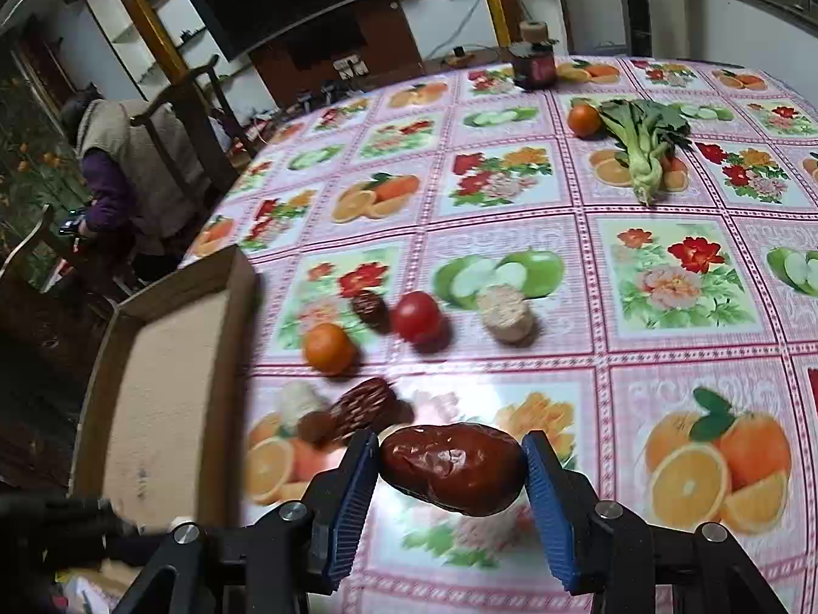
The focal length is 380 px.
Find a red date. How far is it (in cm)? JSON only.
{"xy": [454, 469], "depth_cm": 10.6}
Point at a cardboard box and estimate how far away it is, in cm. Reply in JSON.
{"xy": [171, 387], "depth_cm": 27.1}
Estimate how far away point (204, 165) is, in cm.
101.6
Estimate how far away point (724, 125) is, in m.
0.28
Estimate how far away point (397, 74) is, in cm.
181.5
